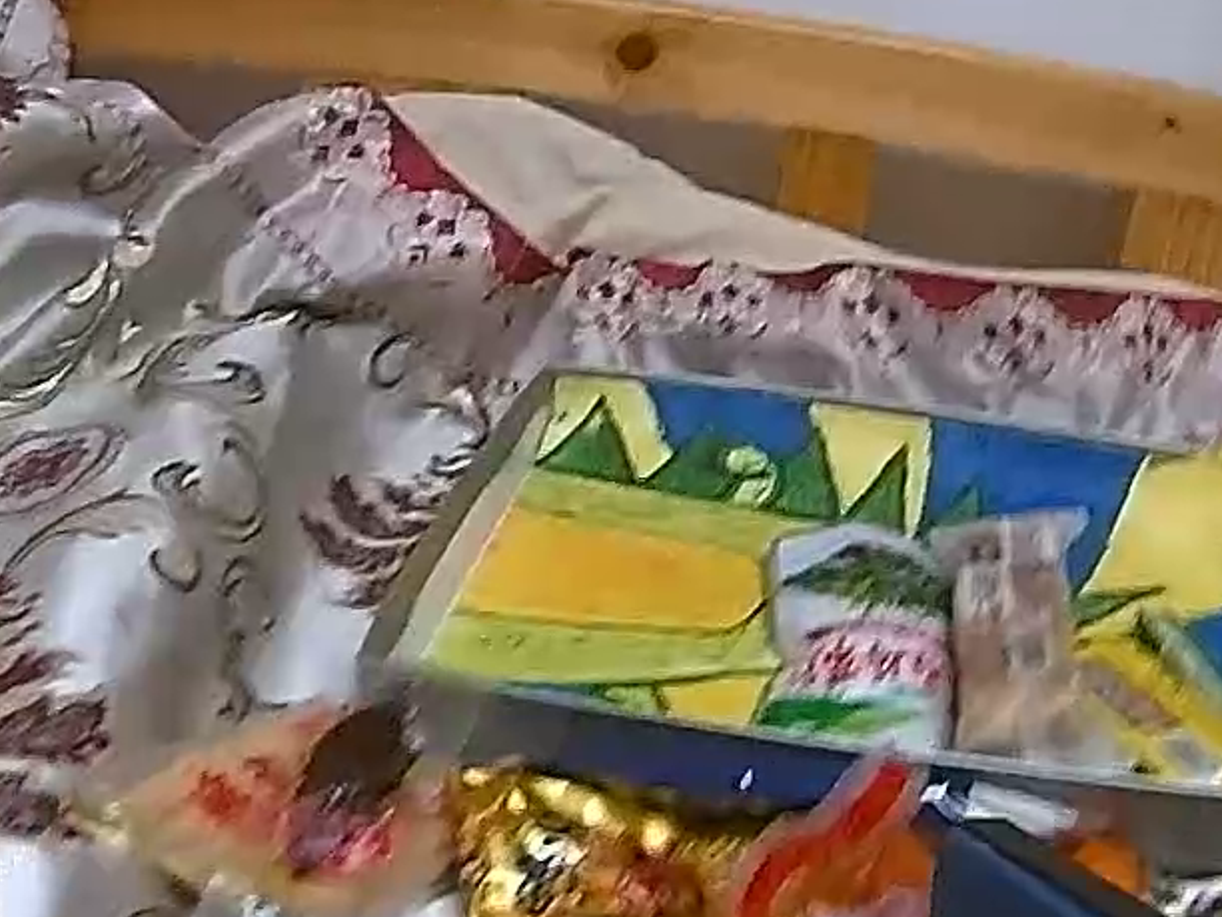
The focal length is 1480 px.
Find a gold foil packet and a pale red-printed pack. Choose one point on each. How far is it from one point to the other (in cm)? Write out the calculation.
Gold foil packet: pixel (590, 864), depth ~ 40.2 cm
Pale red-printed pack: pixel (278, 806), depth ~ 38.6 cm
Gap across the image ~ 8.7 cm
Depth gap = 40.2 - 38.6 = 1.6 cm
Distance = sqrt(gap across the image**2 + depth gap**2) = sqrt(8.7**2 + 1.6**2) = 8.8 cm
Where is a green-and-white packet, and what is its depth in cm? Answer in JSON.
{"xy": [857, 642], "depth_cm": 49.6}
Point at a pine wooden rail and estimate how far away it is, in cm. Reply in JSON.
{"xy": [851, 62], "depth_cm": 72.7}
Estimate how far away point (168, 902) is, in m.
0.377
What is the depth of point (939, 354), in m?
0.660
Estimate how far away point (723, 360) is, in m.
0.688
